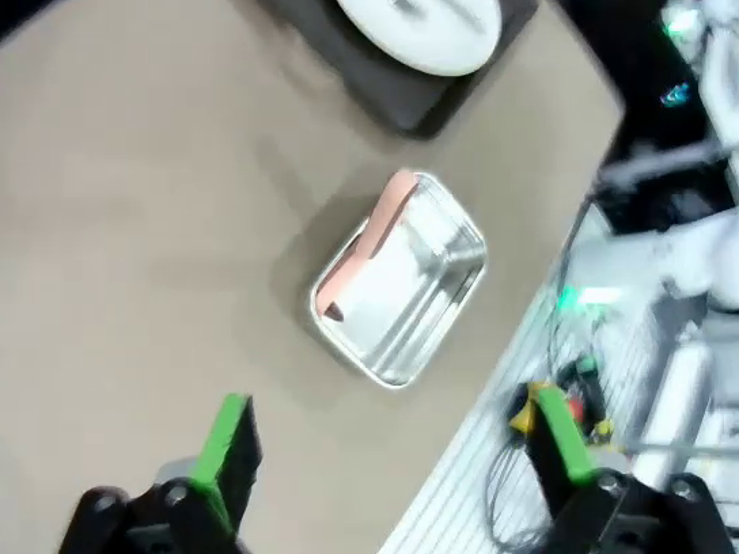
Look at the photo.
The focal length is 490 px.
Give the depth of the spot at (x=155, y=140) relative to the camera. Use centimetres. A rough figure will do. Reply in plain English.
The z-distance from the camera to the spot at (x=155, y=140) is 38 cm.
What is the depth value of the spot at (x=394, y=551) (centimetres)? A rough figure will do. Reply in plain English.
In this image, the depth of the spot at (x=394, y=551) is roughly 62 cm.
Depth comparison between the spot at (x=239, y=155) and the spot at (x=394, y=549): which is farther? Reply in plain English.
Between the spot at (x=239, y=155) and the spot at (x=394, y=549), the more distant from the lens is the spot at (x=394, y=549).
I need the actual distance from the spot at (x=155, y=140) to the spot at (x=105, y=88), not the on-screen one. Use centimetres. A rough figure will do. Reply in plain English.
The segment joining the spot at (x=155, y=140) and the spot at (x=105, y=88) has a length of 7 cm.
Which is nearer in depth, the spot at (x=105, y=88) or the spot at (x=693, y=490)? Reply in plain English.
In the comparison between the spot at (x=105, y=88) and the spot at (x=693, y=490), the closer to the camera is the spot at (x=693, y=490).
